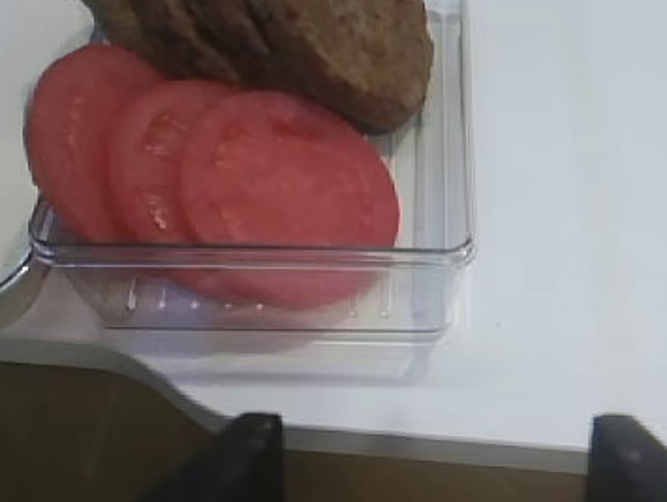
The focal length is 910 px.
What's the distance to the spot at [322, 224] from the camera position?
Roughly 0.316 meters.
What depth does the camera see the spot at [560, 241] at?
Roughly 0.336 meters.
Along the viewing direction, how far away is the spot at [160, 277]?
Roughly 0.296 meters.
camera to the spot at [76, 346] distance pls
Roughly 0.322 meters.
